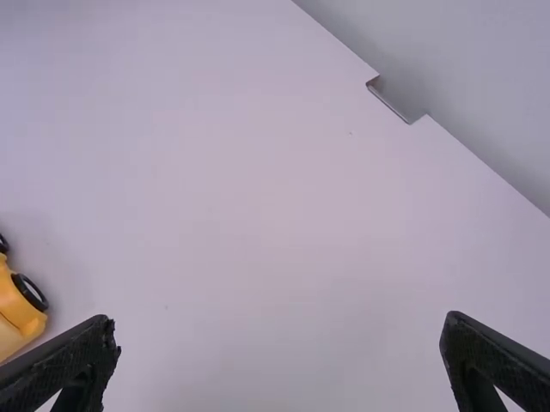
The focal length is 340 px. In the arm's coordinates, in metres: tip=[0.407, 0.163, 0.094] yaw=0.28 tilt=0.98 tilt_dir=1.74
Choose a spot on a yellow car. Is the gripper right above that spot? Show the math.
Yellow car: at (23, 305)
Spot straight below the gripper: (243, 370)
Error right in the picture ≈ -0.125 m
Error up in the picture ≈ 0.029 m
Picture right, in the arm's axes = (cos(yaw), sin(yaw)) = (cos(0.28), sin(0.28)) = (0.961, 0.276)
Picture up, in the arm's axes = (-sin(yaw), cos(yaw)) = (-0.276, 0.961)
Move = error right * picture right + error up * picture up = -0.125 * (0.961, 0.276) + 0.029 * (-0.276, 0.961) = (-0.128, -0.007) m
Target = tip + move = (0.407, 0.163) + (-0.128, -0.007) = (0.279, 0.156) m
Length of the move = sqrt((-0.128)^2 + (-0.007)^2) = 0.128 m
Lined up (within 0.02 m)? 0.128 >= 0.02, so no
